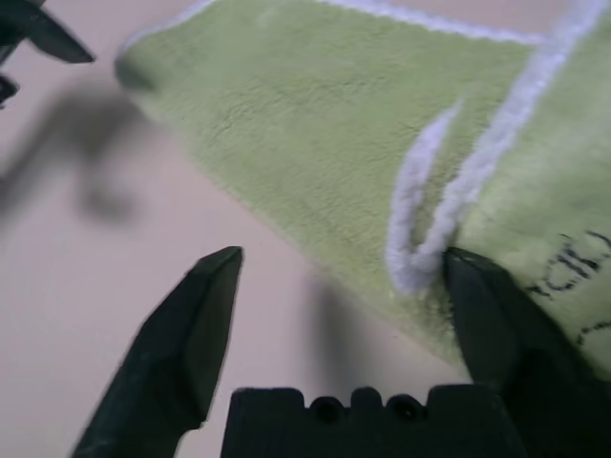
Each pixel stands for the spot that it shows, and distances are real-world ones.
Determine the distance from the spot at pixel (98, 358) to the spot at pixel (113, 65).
~264 mm
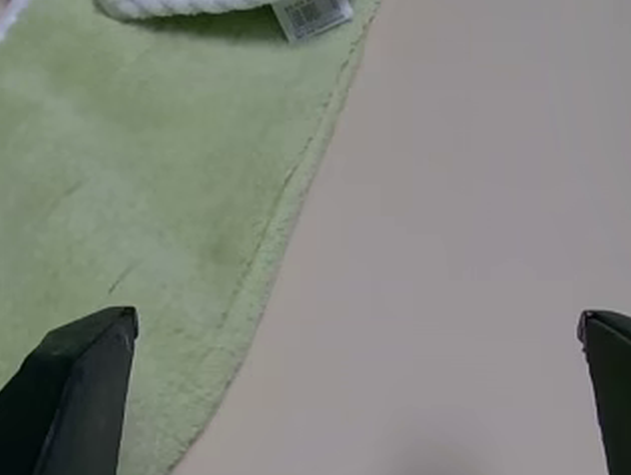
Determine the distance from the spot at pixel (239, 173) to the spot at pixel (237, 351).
~61 mm
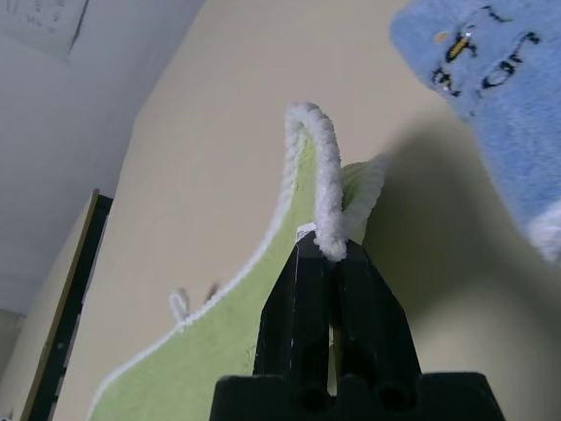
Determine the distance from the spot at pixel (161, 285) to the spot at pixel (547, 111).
~487 mm
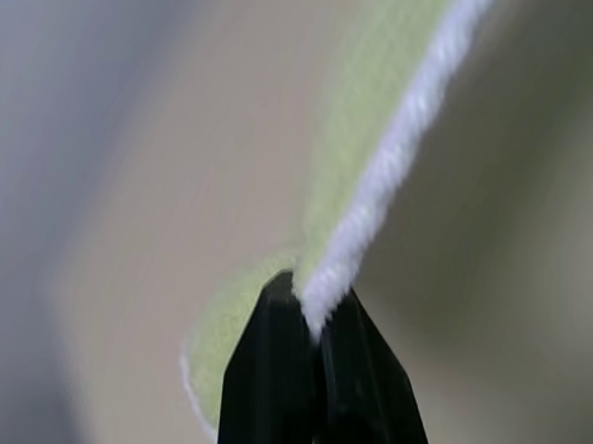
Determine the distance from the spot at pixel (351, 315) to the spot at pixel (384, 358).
~11 mm
